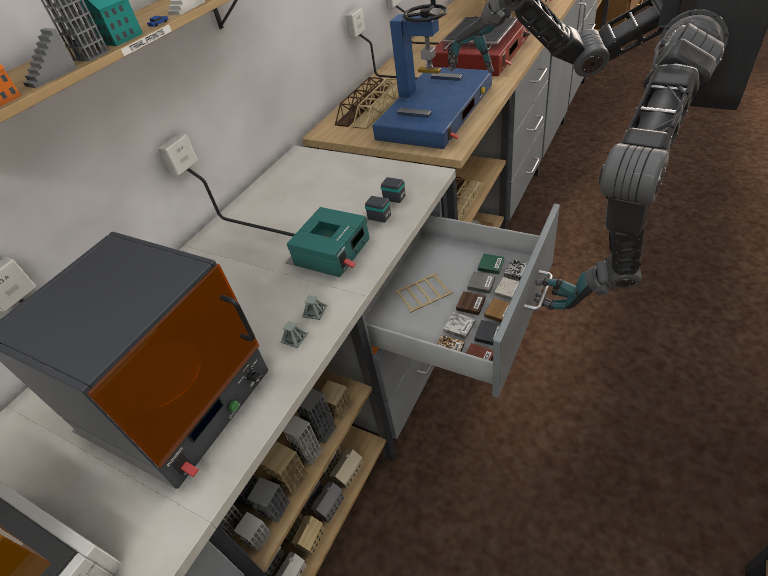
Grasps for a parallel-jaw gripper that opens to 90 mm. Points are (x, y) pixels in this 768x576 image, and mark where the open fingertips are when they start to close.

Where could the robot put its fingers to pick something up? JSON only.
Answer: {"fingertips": [[283, 346], [301, 323]]}

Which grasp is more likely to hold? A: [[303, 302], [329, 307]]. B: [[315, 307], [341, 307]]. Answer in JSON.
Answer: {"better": "A", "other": "finger_hits_object"}

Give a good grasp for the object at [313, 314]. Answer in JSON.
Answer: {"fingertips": [[298, 317], [325, 298]]}

